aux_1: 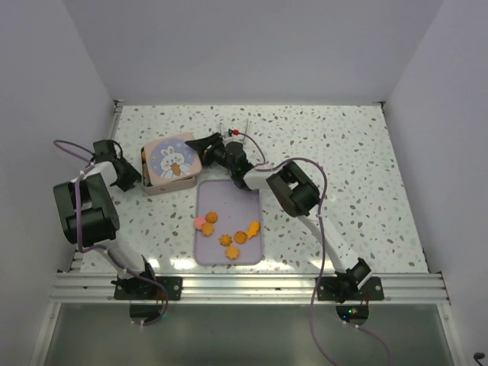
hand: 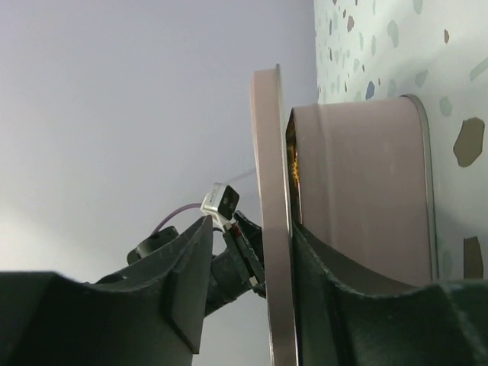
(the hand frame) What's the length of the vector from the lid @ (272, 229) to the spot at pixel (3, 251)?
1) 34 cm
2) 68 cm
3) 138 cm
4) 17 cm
2
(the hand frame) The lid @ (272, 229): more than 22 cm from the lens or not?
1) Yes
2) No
2
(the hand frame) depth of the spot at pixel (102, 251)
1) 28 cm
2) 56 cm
2
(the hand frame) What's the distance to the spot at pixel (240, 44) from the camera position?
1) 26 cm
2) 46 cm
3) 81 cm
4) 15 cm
2
